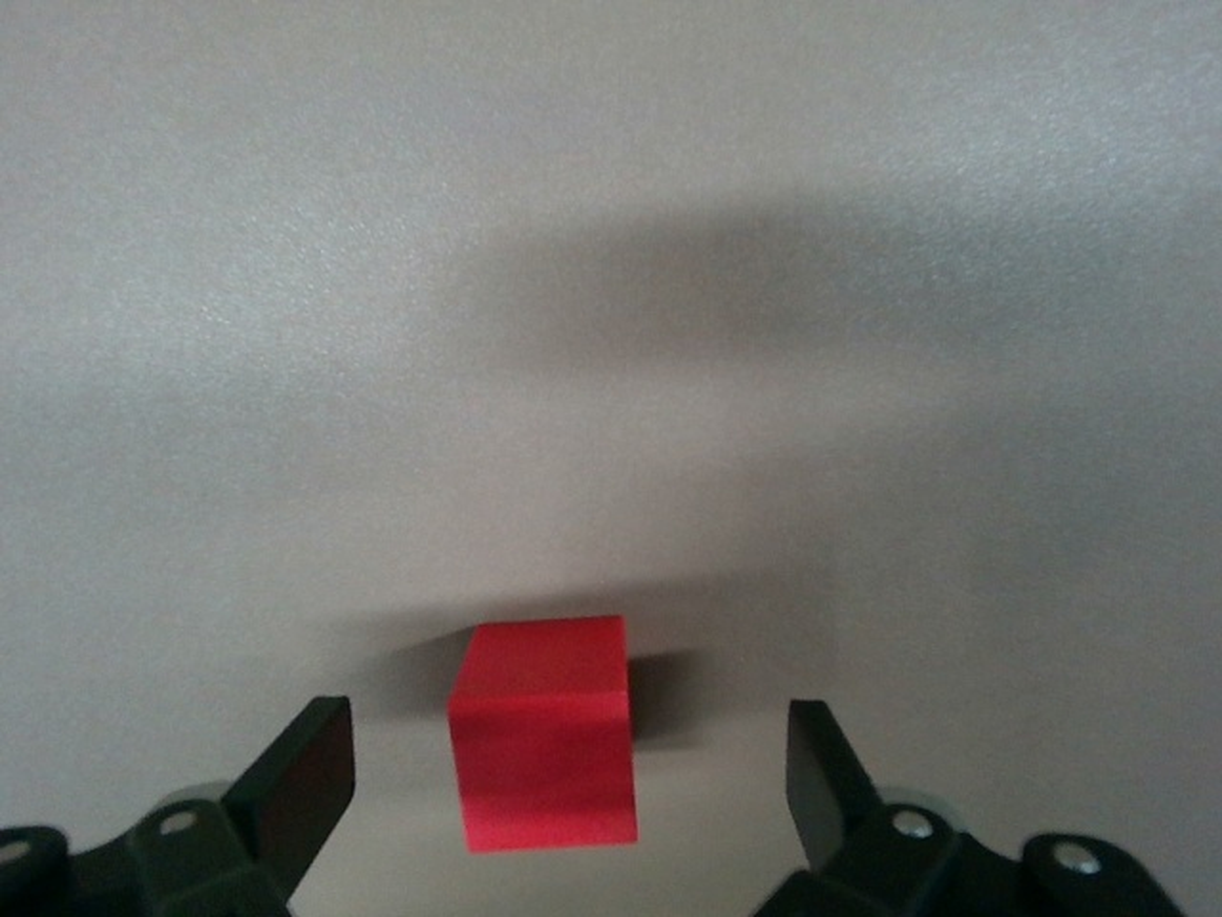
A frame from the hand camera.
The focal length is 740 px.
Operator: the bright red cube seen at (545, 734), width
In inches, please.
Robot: About 1.3 inches.
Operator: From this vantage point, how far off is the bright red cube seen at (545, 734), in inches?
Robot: About 5.3 inches.
